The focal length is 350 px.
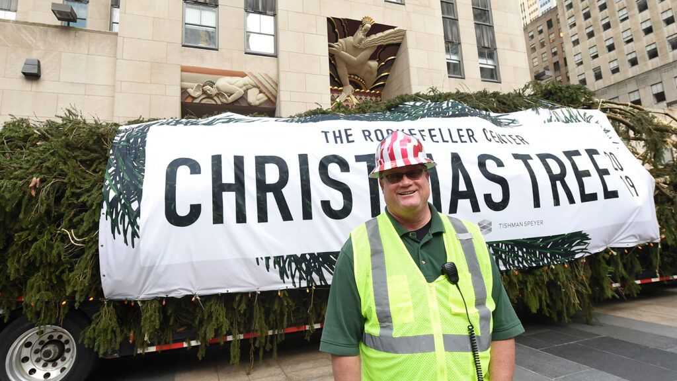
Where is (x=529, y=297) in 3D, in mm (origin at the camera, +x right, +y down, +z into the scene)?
(2566, 1432, 4641)

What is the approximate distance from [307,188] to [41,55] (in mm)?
13097

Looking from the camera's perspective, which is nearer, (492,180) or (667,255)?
(492,180)

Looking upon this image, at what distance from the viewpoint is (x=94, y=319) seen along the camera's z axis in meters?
3.68

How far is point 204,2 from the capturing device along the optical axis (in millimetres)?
13883

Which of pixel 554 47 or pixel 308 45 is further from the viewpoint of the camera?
pixel 554 47

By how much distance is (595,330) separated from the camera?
200 inches

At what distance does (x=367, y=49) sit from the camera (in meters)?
16.1

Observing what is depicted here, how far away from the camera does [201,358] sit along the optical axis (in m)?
4.33

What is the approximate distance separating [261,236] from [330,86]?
12725mm

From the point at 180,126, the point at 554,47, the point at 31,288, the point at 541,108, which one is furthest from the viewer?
the point at 554,47

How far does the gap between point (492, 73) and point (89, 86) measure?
721 inches

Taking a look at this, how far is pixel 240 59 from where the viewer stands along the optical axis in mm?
13797

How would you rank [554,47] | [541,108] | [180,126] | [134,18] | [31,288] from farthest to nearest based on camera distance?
[554,47]
[134,18]
[541,108]
[180,126]
[31,288]

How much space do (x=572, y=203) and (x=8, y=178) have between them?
6947mm

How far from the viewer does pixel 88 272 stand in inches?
142

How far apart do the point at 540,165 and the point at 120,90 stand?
1308 cm

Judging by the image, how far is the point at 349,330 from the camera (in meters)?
1.60

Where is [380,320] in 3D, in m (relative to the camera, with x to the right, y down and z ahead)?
(0.19, 0.58, 1.56)

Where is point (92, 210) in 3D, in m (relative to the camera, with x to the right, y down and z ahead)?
(-2.70, 0.21, 3.79)

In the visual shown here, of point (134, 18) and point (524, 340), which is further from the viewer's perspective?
point (134, 18)

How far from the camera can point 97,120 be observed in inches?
172

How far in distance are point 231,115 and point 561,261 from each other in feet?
16.5
